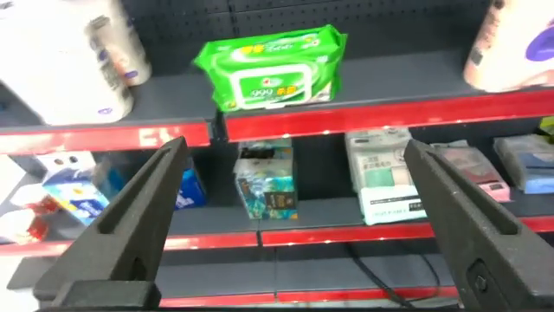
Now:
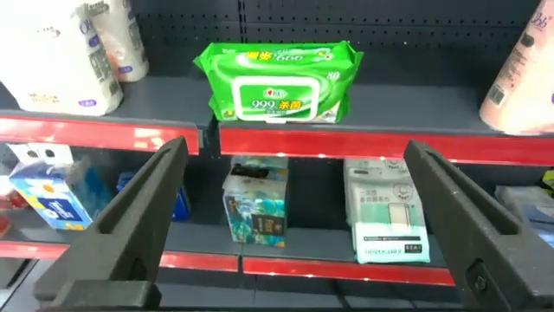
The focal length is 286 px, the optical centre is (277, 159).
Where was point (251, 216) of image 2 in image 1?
[263, 194]
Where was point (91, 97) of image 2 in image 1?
[107, 105]
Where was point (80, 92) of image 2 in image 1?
[94, 102]
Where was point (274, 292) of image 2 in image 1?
[294, 261]
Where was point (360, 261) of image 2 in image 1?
[368, 223]
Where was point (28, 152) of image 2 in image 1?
[55, 161]
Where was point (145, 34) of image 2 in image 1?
[143, 36]
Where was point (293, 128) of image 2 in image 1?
[292, 111]
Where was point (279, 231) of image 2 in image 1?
[291, 205]
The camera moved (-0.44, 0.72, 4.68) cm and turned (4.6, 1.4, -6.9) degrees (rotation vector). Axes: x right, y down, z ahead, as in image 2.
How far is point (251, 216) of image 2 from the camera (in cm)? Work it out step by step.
In image 1: (263, 194)
Lens distortion: small
Corrected for the turn = (263, 194) rotated by (-4.6, -1.4, 6.9) degrees = (250, 215)
Disparity in x = 250 - 251 = -1 px, too small to triangulate
Depth by eye ≈ 63.2 cm
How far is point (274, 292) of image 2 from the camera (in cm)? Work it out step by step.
In image 1: (294, 261)
Lens distortion: small
Corrected for the turn = (294, 261) rotated by (-4.6, -1.4, 6.9) degrees = (273, 289)
Disparity in y = 289 - 292 = -3 px, too small to triangulate
Depth by eye ≈ 100.4 cm
